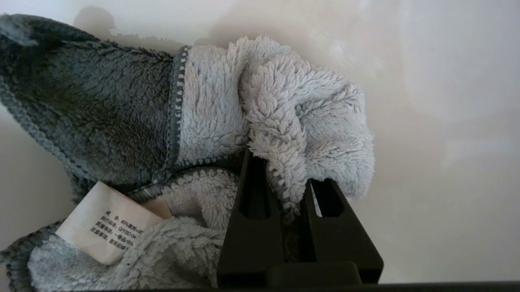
> does the spot at 447,262 exceed 40 cm in distance from the camera
Return a boolean.
false
> The spot at 498,260 and the spot at 290,102: which of them is farther from the lens?
the spot at 498,260
> Tell me: the spot at 327,157 or the spot at 464,260, which is nearer the camera?
the spot at 327,157
> Of the two, the spot at 454,271 and the spot at 317,117, which one is farther back?
the spot at 454,271
